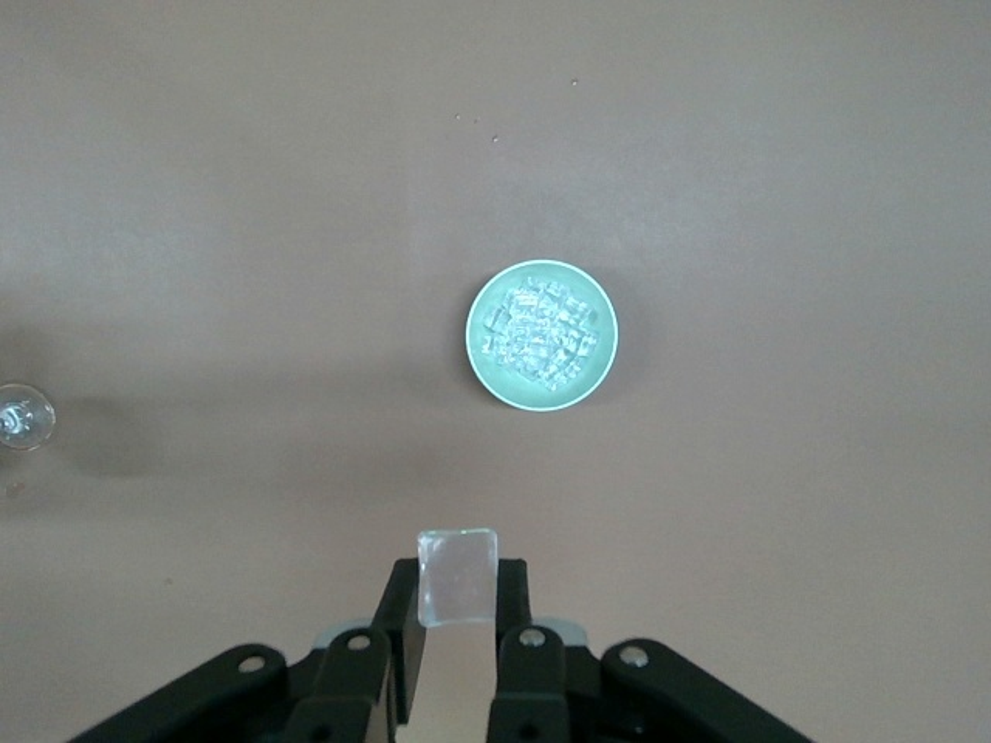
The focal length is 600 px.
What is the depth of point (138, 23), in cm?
54.3
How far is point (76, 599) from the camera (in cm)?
63.1
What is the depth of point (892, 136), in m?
0.56
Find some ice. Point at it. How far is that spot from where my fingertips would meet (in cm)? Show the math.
Where the fingertips would meet: at (459, 592), depth ≈ 16.4 cm
Ice: at (541, 333), depth ≈ 56.2 cm
Ahead = object depth - fingertip depth = 56.2 - 16.4 = 39.8 cm
Right of the fingertips ≈ 5.0 cm
Down from the fingertips ≈ -9.8 cm
Straight-line distance = sqrt(ahead^2 + right^2 + down^2) = sqrt(39.8^2 + 5.0^2 + (-9.8)^2) = 41.3 cm
